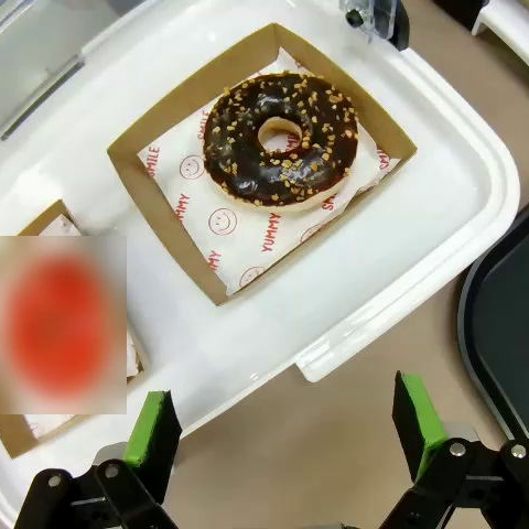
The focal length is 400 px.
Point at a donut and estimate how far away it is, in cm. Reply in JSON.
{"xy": [295, 179], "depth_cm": 21.2}
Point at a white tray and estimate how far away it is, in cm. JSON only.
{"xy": [434, 215], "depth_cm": 22.2}
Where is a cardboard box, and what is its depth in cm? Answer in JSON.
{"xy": [258, 49], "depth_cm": 24.0}
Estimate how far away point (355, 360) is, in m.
0.228
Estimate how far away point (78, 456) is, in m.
0.250
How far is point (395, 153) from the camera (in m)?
0.224
